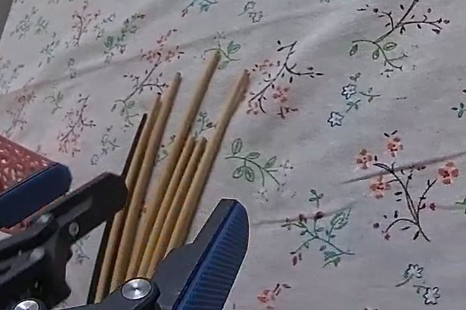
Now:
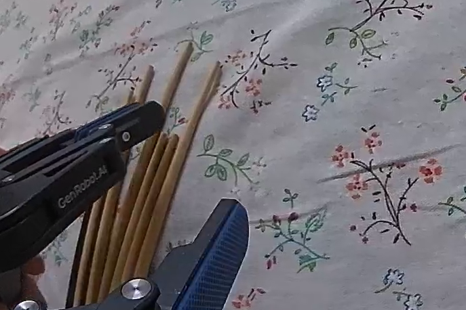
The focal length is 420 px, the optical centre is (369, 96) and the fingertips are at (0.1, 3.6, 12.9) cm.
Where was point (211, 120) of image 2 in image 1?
[239, 125]
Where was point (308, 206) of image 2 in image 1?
[333, 205]
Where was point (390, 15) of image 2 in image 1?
[410, 29]
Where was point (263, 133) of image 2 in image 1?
[290, 137]
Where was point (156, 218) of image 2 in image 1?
[183, 217]
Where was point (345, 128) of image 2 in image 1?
[368, 133]
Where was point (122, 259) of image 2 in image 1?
[147, 257]
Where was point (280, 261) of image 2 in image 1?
[305, 257]
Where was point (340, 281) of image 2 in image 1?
[363, 276]
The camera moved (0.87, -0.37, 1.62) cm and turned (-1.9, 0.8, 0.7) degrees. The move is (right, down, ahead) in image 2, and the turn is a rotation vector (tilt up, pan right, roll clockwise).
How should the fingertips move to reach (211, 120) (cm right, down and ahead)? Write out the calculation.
Match in image 1: (239, 125)
Lens distortion: too large to triangulate
Estimated depth: about 23.1 cm
Right of the camera: about -9.2 cm
Down from the camera: about 1.4 cm
Offset = (right, down, depth) - fingertips = (-9.2, 1.4, 23.1) - (0.1, 3.6, 12.9) = (-9.3, -2.2, 10.2) cm
Would the fingertips close on that exact spot? no
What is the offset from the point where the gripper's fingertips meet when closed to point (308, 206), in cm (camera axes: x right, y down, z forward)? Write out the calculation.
Match in image 1: (333, 205)
Lens distortion: small
Corrected for the turn = (333, 205) rotated by (1.9, -0.8, -0.7) degrees = (329, 191)
Shift in x = 329 - 308 = 21 px
Pixels from centre = 329 - 369 = -40 px
Depth = (focal length * move right - pixels from centre * move ahead) / shift = (420 * 0.87 - (-40) * 1.62) / 21 = (365.4 - (-64.8)) / 21 = 430.2 / 21 = 20.5 cm
Right of the camera: about -3.1 cm
Down from the camera: about 5.5 cm
Offset = (right, down, depth) - fingertips = (-3.1, 5.5, 20.5) - (0.1, 3.6, 12.9) = (-3.2, 1.9, 7.6) cm
Would the fingertips close on that exact spot? no
